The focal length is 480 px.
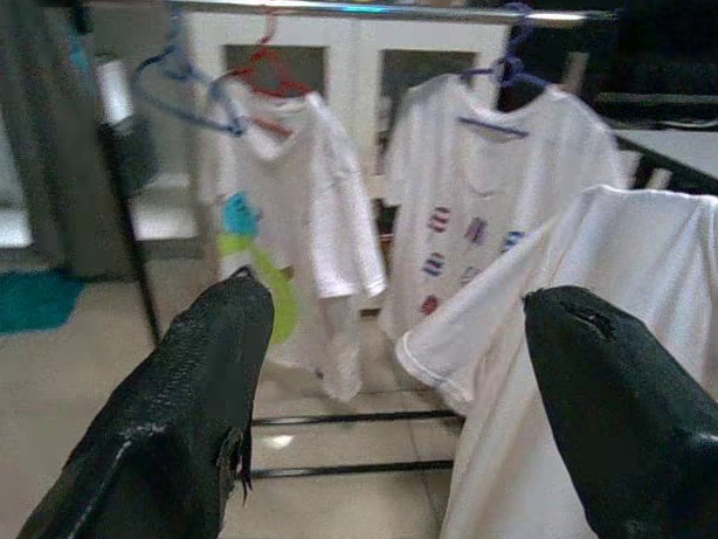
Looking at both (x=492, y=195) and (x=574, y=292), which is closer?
(x=574, y=292)

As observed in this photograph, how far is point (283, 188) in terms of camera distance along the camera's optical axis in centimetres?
73.8

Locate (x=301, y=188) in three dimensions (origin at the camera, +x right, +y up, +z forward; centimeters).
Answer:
(-8.5, 11.9, 71.0)

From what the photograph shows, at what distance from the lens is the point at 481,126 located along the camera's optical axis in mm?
736

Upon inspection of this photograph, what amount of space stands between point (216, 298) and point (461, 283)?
0.821m

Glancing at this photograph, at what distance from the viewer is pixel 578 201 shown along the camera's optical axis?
1.721 ft

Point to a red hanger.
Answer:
(269, 83)

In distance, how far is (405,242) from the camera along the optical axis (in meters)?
0.907

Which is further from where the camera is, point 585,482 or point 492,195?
point 492,195

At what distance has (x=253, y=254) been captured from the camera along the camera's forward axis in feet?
2.762

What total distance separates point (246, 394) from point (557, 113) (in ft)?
2.273

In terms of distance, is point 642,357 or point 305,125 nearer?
point 642,357

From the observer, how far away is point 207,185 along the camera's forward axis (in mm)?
823

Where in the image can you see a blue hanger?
[175,83]

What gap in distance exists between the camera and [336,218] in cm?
65.3

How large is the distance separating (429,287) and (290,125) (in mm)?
396

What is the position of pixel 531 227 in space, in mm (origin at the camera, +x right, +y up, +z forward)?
(267, 65, 737)

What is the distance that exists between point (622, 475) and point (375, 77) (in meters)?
1.076

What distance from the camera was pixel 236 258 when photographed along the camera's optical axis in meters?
0.858
